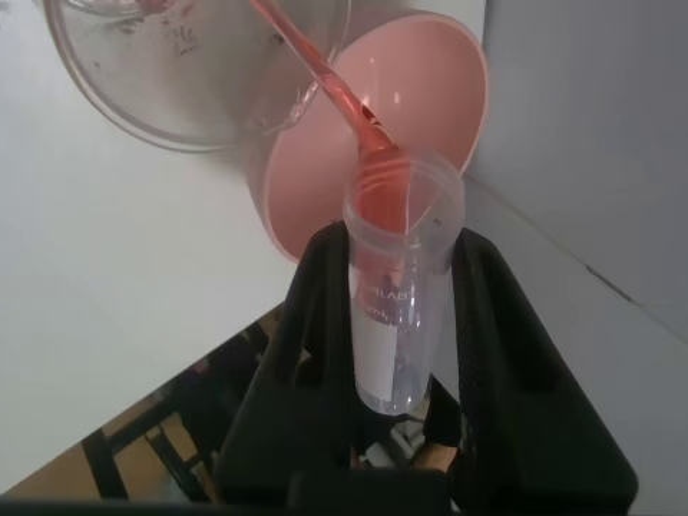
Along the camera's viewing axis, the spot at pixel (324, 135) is 0.297 m out.
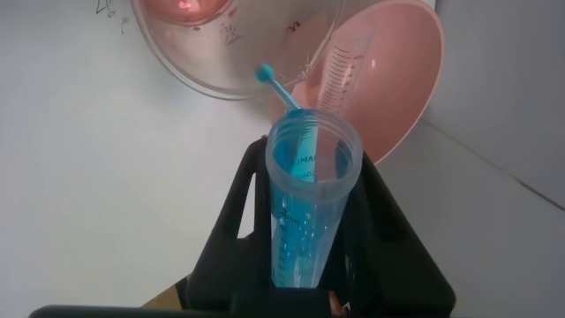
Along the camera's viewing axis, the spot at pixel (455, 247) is 0.377 m out.
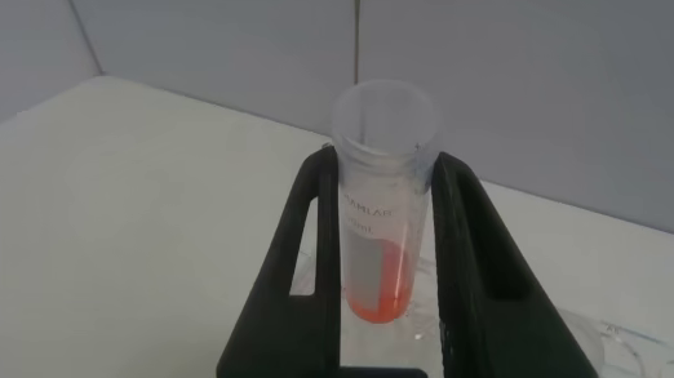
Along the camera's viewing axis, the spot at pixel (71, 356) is 0.300 m out.
